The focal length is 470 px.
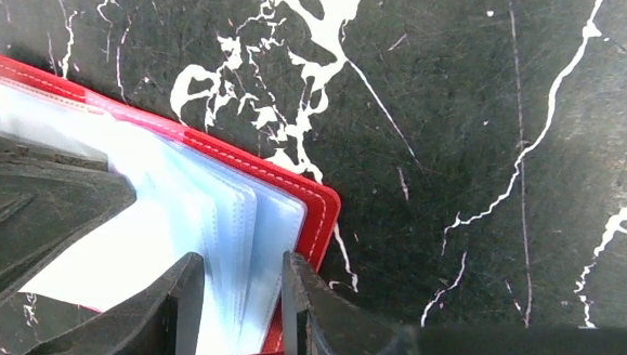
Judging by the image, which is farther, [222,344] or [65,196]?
[222,344]

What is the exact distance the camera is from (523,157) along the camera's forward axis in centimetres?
12.2

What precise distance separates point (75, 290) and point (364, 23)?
0.549 ft

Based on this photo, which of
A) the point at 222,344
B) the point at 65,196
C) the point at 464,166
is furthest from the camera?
the point at 222,344

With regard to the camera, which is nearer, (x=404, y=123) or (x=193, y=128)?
(x=404, y=123)

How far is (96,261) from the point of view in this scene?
187 mm

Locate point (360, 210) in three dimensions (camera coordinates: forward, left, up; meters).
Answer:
(0.144, -0.014, -0.010)

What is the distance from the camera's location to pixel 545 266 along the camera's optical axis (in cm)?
12.9

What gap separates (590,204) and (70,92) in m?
0.167

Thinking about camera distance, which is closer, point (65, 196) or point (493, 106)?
point (493, 106)

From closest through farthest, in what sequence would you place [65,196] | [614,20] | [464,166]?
[614,20] → [464,166] → [65,196]

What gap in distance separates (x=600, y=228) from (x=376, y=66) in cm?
6.8

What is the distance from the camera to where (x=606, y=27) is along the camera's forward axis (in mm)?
107

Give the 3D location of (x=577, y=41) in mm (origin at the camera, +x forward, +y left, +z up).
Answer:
(110, -57, 29)

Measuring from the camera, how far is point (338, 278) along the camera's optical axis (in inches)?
6.15

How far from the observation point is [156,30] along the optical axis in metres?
0.150

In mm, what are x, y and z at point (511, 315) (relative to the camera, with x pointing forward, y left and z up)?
(137, -56, -39)

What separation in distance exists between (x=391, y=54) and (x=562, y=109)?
0.137ft

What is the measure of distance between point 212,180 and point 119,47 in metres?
0.057

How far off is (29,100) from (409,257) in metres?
0.146

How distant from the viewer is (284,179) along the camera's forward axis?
14.9cm

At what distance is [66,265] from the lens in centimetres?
19.3

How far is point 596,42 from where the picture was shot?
4.29 inches
